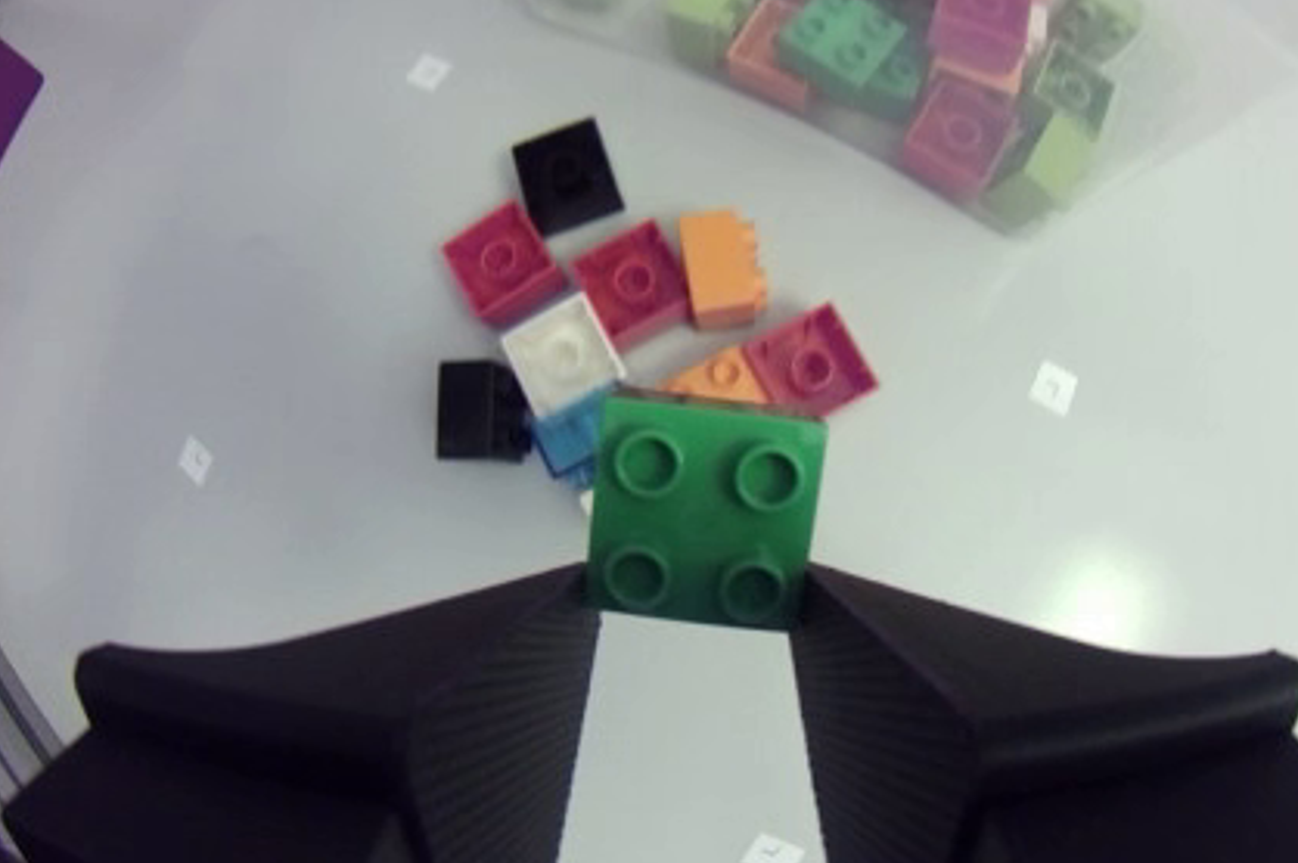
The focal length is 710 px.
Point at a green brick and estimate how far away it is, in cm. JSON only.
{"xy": [706, 501], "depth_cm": 9.2}
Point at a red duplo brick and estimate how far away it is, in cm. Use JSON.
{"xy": [498, 259], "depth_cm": 23.5}
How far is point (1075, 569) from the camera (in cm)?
21.9
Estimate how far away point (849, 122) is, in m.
0.23
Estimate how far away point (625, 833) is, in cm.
21.7
